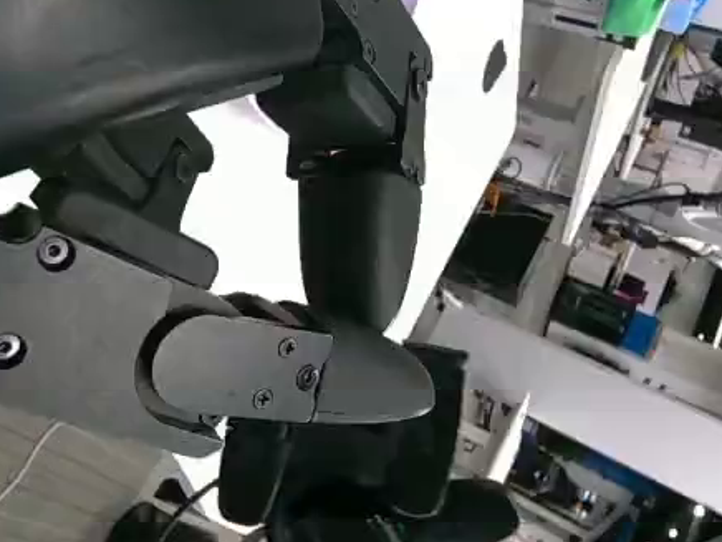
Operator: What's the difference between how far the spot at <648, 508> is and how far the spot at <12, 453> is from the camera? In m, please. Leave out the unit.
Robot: 2.94
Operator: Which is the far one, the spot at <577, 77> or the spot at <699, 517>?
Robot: spot at <699, 517>
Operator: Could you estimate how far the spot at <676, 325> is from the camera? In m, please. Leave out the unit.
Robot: 4.67
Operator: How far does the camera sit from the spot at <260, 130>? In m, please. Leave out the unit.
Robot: 0.36
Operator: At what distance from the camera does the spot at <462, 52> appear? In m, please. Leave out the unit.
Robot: 0.61
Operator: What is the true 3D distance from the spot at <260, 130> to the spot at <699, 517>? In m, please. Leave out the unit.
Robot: 4.60
